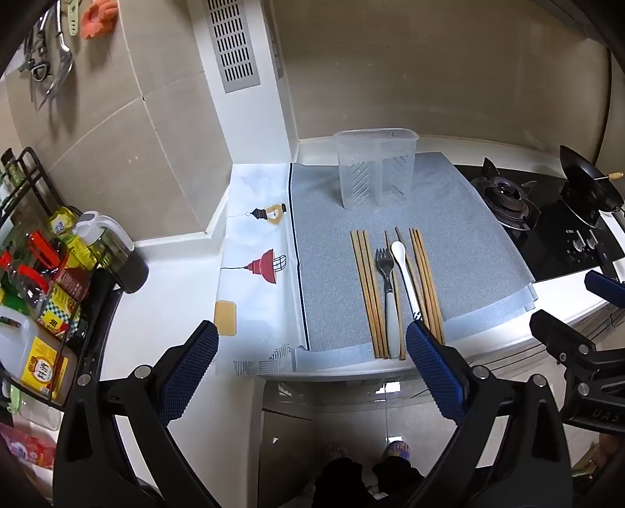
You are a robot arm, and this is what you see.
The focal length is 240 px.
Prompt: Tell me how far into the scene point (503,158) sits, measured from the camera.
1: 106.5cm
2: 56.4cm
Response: 2

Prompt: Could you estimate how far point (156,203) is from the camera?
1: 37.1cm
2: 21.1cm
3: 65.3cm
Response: 1

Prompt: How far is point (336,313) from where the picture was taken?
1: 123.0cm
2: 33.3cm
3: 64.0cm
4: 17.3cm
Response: 2

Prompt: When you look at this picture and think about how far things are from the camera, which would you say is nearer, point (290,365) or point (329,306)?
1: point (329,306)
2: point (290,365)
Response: 2

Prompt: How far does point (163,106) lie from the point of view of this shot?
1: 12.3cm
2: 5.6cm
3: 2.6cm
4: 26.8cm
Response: 4

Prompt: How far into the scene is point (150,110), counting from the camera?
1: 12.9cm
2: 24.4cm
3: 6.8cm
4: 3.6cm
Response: 2

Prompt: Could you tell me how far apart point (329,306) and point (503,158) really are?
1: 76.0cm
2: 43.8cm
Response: 1

